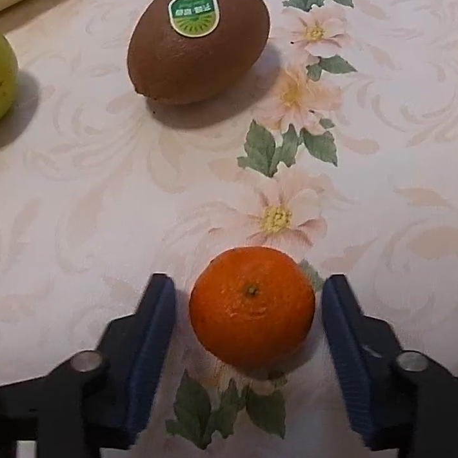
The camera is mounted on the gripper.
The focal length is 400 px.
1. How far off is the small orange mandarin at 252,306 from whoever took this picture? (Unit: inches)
3.9
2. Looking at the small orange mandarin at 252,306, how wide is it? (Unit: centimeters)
3.5
